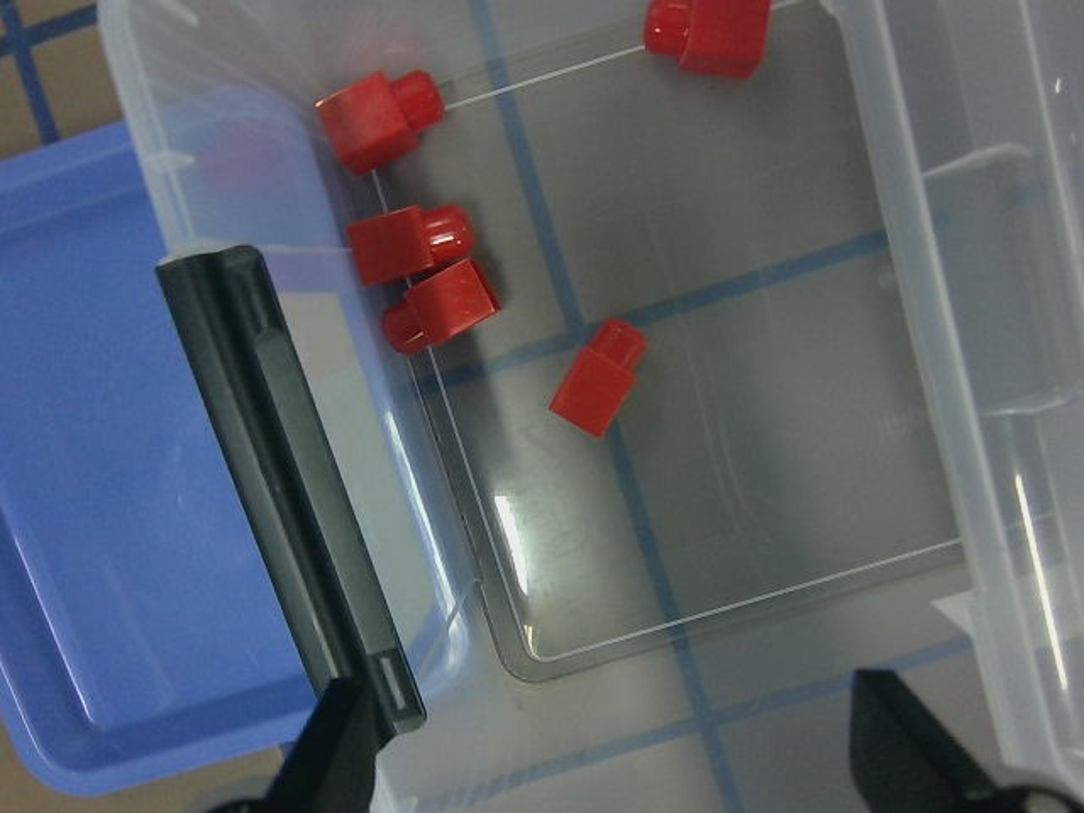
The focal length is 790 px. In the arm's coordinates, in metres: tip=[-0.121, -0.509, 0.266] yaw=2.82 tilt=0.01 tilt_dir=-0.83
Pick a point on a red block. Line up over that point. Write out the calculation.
Red block: pixel (600, 380)
Where the gripper would land: (575, 458)
Error right in the image ~ 0.012 m
Error up in the image ~ 0.045 m
Image right, in the arm's axes = (cos(yaw), sin(yaw)) = (cos(2.82), sin(2.82)) = (-0.949, 0.316)
Image up, in the arm's axes = (-sin(yaw), cos(yaw)) = (-0.316, -0.949)
Move = error right * image right + error up * image up = 0.012 * (-0.949, 0.316) + 0.045 * (-0.316, -0.949) = (-0.026, -0.039) m
Target = tip + move = (-0.121, -0.509) + (-0.026, -0.039) = (-0.147, -0.548) m
Length of the move = sqrt((-0.026)**2 + (-0.039)**2) = 0.047 m
Already lined up (within 0.02 m)? 0.047 >= 0.02, so no
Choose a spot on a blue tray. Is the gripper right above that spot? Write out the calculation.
Blue tray: pixel (148, 656)
Where the gripper would land: (575, 458)
Error right in the image ~ -0.249 m
Error up in the image ~ -0.113 m
Image right, in the arm's axes = (cos(yaw), sin(yaw)) = (cos(2.82), sin(2.82)) = (-0.949, 0.316)
Image up, in the arm's axes = (-sin(yaw), cos(yaw)) = (-0.316, -0.949)
Move = error right * image right + error up * image up = -0.249 * (-0.949, 0.316) + (-0.113) * (-0.316, -0.949) = (0.272, 0.029) m
Target = tip + move = (-0.121, -0.509) + (0.272, 0.029) = (0.151, -0.480) m
Length of the move = sqrt(0.272**2 + 0.029**2) = 0.274 m
Lined up (within 0.02 m)? 0.274 >= 0.02, so no
